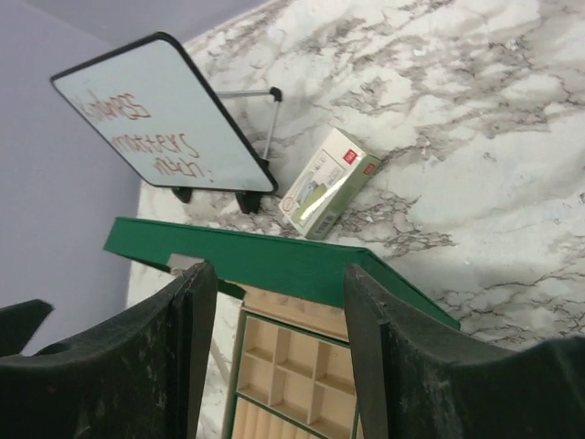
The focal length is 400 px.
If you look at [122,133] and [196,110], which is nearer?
[196,110]

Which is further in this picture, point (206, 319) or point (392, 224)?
point (392, 224)

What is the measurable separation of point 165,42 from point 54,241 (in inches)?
17.96

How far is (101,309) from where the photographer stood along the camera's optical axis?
0.712 meters

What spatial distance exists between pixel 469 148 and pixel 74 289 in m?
0.648

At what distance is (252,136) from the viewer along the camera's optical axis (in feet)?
1.796

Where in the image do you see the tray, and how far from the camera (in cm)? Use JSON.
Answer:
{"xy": [291, 361], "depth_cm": 40.5}

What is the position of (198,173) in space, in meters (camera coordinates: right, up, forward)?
(-0.125, 0.062, 0.532)

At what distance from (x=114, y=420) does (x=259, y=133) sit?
498 millimetres

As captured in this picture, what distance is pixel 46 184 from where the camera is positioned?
642 mm

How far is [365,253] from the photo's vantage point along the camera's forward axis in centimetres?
18.1

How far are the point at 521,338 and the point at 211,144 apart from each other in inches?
14.19

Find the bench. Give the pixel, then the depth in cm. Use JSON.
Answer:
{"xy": [496, 82], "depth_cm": 35.8}

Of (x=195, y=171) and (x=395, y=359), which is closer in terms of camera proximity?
(x=395, y=359)

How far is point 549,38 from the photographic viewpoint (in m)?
0.336

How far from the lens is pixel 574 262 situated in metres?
0.304

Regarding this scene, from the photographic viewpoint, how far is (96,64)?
1.437ft

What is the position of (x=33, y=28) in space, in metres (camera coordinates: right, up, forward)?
(-0.415, 0.305, 0.629)

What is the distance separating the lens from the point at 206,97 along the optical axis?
1.271 ft

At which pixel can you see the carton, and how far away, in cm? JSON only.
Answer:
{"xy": [330, 181], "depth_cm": 41.5}
